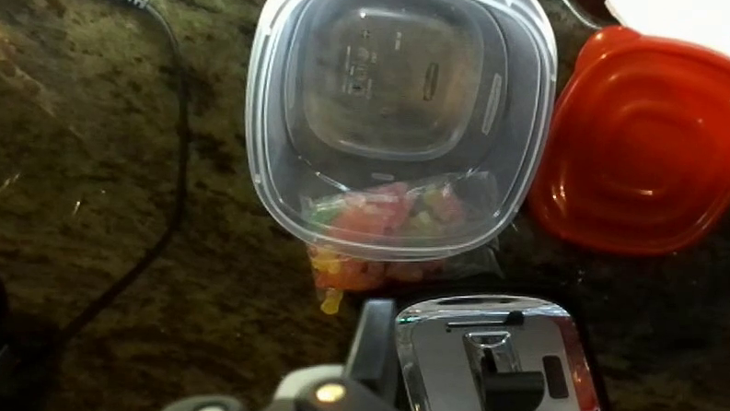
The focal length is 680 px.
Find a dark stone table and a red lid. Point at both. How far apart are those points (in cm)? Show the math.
Dark stone table: at (82, 153), depth: about 42.4 cm
Red lid: at (653, 142), depth: about 47.3 cm
Offset in the image plane: about 37.3 cm
Depth offset = 47.3 - 42.4 = 4.9 cm
Straight-line distance = sqrt(offset in the image plane^2 + depth offset^2) = sqrt(37.3^2 + 4.9^2) = 37.6 cm
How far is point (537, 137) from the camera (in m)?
0.360
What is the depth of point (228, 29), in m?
0.395
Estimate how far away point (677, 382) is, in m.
0.614
